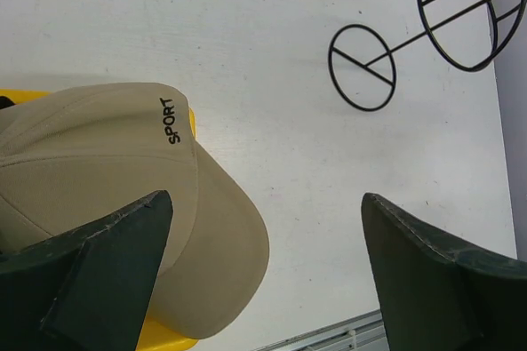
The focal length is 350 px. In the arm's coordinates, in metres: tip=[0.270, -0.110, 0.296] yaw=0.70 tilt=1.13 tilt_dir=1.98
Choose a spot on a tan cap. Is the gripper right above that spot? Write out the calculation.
Tan cap: at (85, 151)
Going straight down, the gripper lands at: (145, 211)
Gap right in the picture ≈ -0.066 m
Gap up in the picture ≈ 0.040 m
Picture right, in the arm's axes = (cos(yaw), sin(yaw)) = (cos(0.70), sin(0.70)) = (0.765, 0.644)
Picture up, in the arm's axes = (-sin(yaw), cos(yaw)) = (-0.644, 0.765)
Move = gap right · picture right + gap up · picture up = -0.066 · (0.765, 0.644) + 0.040 · (-0.644, 0.765) = (-0.076, -0.012) m
New position = tip + move = (0.270, -0.110) + (-0.076, -0.012) = (0.194, -0.122) m
Distance to move = √((-0.076)² + (-0.012)²) = 0.077 m
Lined up (within 0.02 m)? 0.077 ≥ 0.02, so no
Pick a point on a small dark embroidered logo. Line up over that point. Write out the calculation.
Small dark embroidered logo: at (169, 120)
Going straight down, the gripper lands at: (145, 211)
Gap right in the picture ≈ -0.004 m
Gap up in the picture ≈ 0.076 m
Picture right, in the arm's axes = (cos(yaw), sin(yaw)) = (cos(0.70), sin(0.70)) = (0.765, 0.644)
Picture up, in the arm's axes = (-sin(yaw), cos(yaw)) = (-0.644, 0.765)
Move = gap right · picture right + gap up · picture up = -0.004 · (0.765, 0.644) + 0.076 · (-0.644, 0.765) = (-0.052, 0.056) m
New position = tip + move = (0.270, -0.110) + (-0.052, 0.056) = (0.218, -0.054) m
Distance to move = √((-0.052)² + 0.056²) = 0.076 m
Lined up before moving (within 0.02 m)? 0.076 ≥ 0.02, so no
